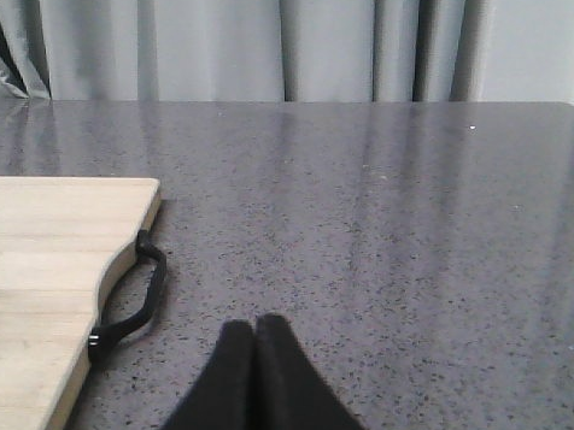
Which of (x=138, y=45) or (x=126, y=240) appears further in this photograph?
(x=138, y=45)

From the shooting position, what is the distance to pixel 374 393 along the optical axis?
0.26 metres

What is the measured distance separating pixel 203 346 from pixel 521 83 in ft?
1.98

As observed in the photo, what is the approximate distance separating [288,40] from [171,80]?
0.16 meters

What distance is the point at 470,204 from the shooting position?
454 millimetres

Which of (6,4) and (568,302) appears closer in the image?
(568,302)

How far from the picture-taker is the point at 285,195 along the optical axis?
0.46 m

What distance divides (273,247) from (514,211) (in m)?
0.19

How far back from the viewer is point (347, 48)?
73.4 centimetres

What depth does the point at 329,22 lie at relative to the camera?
2.377 ft

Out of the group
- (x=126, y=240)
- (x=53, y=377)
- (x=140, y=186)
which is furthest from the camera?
(x=140, y=186)

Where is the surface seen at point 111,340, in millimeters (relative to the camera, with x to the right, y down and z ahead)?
(-80, 57, 267)

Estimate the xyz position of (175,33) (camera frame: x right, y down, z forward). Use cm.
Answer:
(-14.1, -23.0, 73.8)

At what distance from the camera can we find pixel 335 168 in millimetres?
524

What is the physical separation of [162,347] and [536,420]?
0.16 meters

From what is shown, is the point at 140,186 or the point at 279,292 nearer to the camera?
the point at 279,292

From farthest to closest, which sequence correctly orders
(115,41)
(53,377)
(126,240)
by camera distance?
(115,41)
(126,240)
(53,377)

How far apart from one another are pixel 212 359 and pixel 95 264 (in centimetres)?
23.5

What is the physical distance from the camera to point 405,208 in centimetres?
44.3

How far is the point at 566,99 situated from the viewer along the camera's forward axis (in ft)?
2.44

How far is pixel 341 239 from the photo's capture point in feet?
1.29

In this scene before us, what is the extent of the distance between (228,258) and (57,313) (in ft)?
0.39

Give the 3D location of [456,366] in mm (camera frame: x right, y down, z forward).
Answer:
(76, 69, 274)
